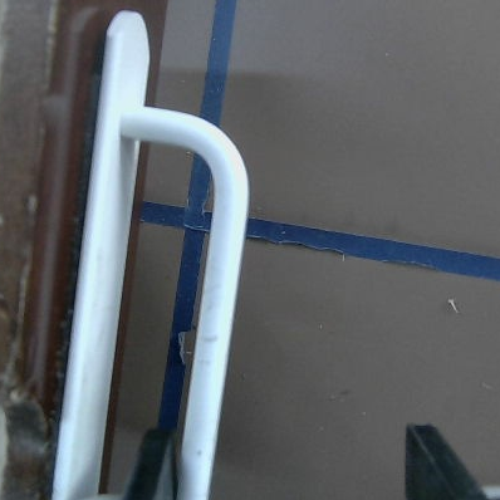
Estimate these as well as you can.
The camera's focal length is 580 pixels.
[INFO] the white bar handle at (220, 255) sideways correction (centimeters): left 2
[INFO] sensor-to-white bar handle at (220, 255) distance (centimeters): 13
